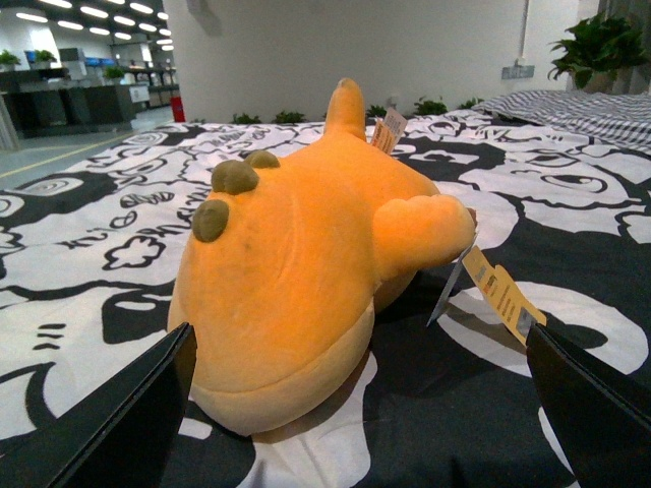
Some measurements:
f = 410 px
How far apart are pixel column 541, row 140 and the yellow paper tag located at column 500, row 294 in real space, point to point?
69.8 cm
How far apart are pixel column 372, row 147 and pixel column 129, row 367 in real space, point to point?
24.3 cm
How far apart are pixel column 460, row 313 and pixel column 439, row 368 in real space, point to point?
6.2 cm
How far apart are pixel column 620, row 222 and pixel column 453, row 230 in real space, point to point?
28.1 cm
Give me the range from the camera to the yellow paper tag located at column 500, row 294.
25.0 cm
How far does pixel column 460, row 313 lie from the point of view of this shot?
27.8 cm
